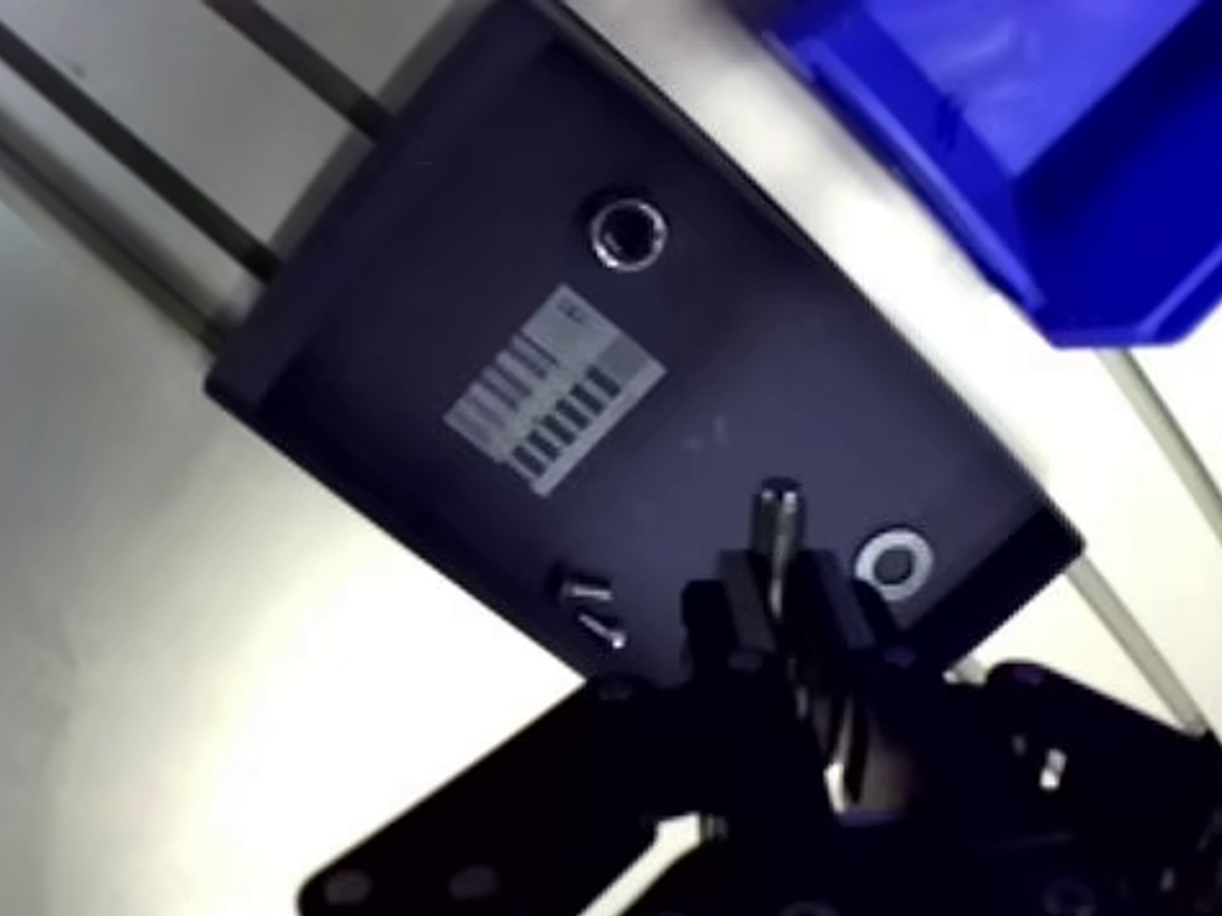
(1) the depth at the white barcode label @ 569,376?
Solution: I'd estimate 0.259 metres.
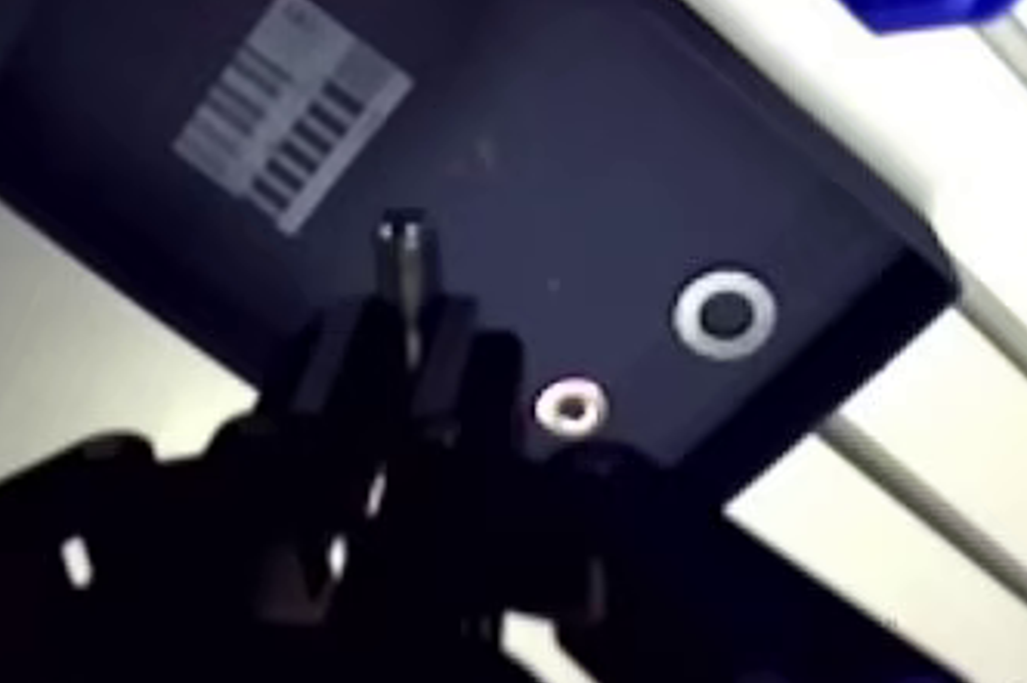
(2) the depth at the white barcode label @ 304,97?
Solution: I'd estimate 0.257 metres.
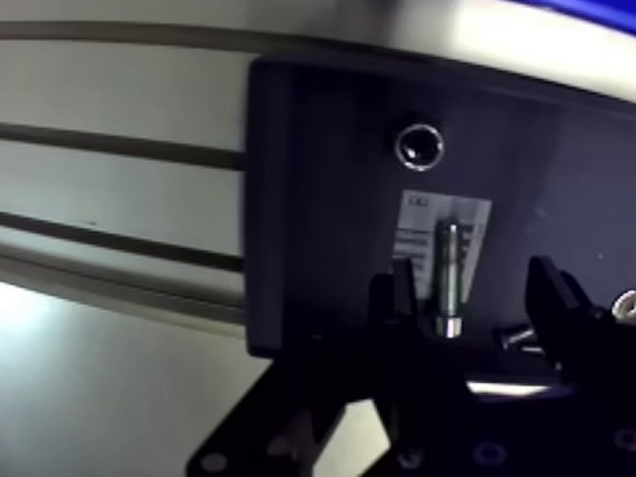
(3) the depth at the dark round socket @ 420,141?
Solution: I'd estimate 0.189 metres.
